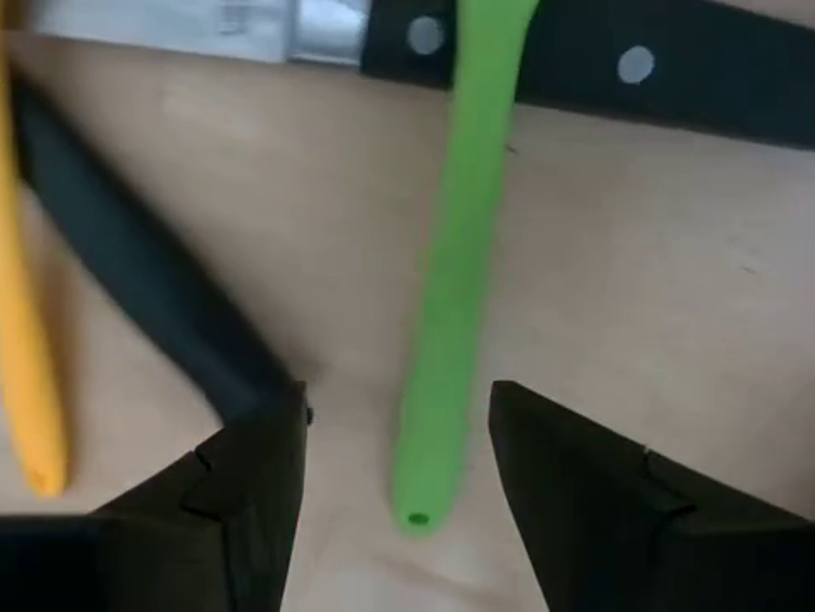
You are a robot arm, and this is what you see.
Would moving the gripper 5cm in its pointing direction leave it still before the yellow handle near <12, 271>? no
Please say distance from gripper finger tip until the black knife handle near <647, 72>. Report lengths in cm. A rough figure will do. Leave out the unit. 8
Is the yellow handle near <12, 271> leftward or rightward of the gripper? left
In the wrist cam, what up/down offset separates the end effector's pointing axis from the yellow handle near <12, 271> (cm)? A rough figure will do. up by 2
